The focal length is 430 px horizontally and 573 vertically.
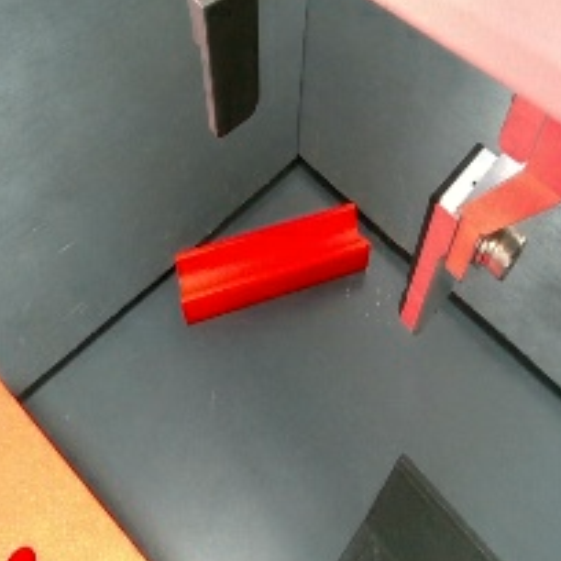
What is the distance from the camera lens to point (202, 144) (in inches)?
14.08

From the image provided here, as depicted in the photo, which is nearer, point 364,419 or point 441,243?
point 441,243

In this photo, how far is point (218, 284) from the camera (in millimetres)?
332

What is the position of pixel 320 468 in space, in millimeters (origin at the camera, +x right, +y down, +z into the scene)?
(26, 93, 281)

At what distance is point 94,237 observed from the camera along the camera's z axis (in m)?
0.32

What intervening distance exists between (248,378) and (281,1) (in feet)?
0.84

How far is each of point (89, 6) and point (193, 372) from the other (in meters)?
0.21

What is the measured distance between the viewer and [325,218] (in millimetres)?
354

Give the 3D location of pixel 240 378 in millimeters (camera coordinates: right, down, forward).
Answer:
(-29, 53, 312)

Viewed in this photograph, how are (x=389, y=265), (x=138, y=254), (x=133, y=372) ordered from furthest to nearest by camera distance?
(x=389, y=265), (x=138, y=254), (x=133, y=372)

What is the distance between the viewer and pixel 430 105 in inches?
13.57

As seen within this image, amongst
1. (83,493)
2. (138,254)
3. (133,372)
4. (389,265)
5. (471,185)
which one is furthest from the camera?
(389,265)

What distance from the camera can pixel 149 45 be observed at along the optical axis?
1.089 ft

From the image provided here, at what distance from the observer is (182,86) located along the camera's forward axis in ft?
1.14

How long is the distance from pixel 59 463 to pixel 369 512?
178 mm

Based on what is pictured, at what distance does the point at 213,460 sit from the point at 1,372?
0.15m

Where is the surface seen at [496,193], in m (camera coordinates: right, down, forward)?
(0.045, -0.013, 0.088)

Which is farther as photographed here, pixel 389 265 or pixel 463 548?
pixel 389 265

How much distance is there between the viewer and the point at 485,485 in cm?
27.4

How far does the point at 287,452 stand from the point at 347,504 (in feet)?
0.15

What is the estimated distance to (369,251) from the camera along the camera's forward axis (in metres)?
0.34

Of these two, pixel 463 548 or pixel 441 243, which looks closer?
pixel 441 243
